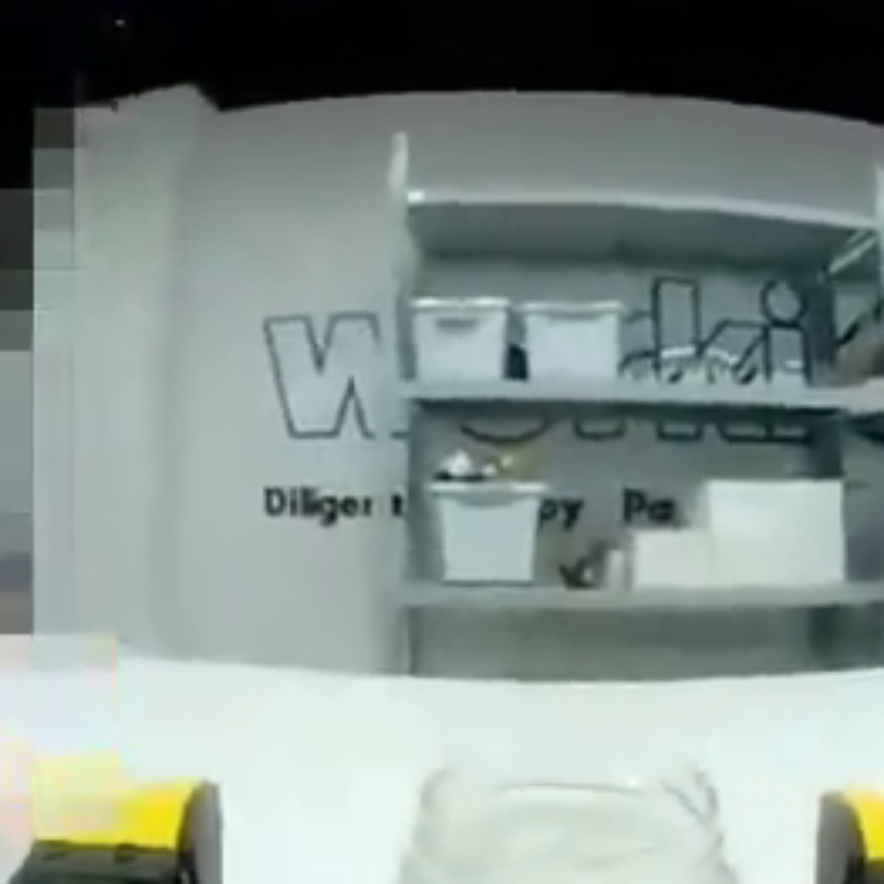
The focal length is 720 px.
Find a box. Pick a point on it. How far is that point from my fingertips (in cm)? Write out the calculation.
Where the fingertips would meet: at (578, 747), depth ≈ 12.8 cm
Box: at (460, 332), depth ≈ 200.3 cm
Ahead = object depth − fingertip depth = 200.3 − 12.8 = 187.5 cm
Right of the fingertips ≈ -17.8 cm
Down from the fingertips ≈ -40.7 cm
Distance = √(ahead² + right² + down²) = √(187.5² + (-17.8)² + (-40.7)²) = 192.7 cm
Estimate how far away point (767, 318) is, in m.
2.56
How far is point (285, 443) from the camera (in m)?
2.56
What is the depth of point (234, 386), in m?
2.56
